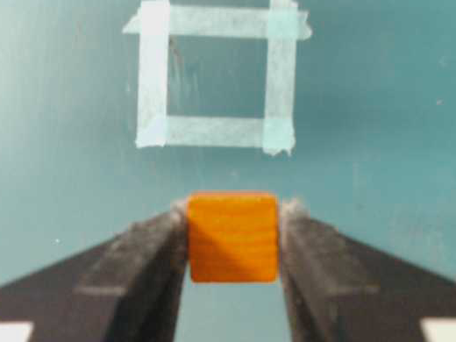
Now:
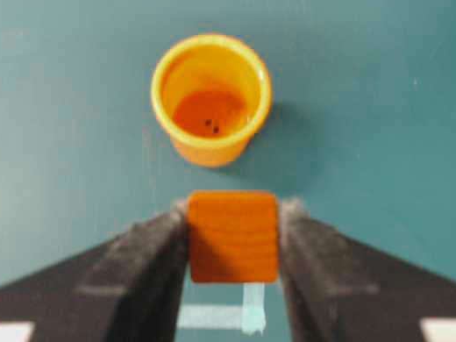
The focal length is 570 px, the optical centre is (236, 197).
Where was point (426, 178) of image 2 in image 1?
out of view
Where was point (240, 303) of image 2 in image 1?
[261, 117]
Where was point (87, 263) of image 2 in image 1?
on the gripper
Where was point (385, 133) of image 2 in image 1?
out of view
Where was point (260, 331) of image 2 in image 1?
[287, 152]
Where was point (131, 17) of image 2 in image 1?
out of view
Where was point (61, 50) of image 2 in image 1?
out of view
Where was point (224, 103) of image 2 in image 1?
out of view
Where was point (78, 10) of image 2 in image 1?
out of view
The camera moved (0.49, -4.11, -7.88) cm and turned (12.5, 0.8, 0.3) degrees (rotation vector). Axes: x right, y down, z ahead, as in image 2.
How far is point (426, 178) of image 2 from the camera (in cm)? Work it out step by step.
Same point in image 1: out of view, so can't triangulate
Depth by eye ≈ 34.2 cm
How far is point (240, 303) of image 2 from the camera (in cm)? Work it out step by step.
Same point in image 1: (261, 117)
Lens distortion: small
Without the rotation = (261, 117) rotated by (-12.5, -0.8, -0.3) degrees = (253, 242)
Disparity in y = 242 - 303 = -61 px
Pixels from centre = 242 - 197 = 45 px
Depth = (focal length × move down - pixels from centre × move ahead) / disparity = (570 × (-4.11) - 45 × (-7.88)) / (-61) = (-2342.7 - (-354.6)) / (-61) = -1988.1 / (-61) = 32.6 cm
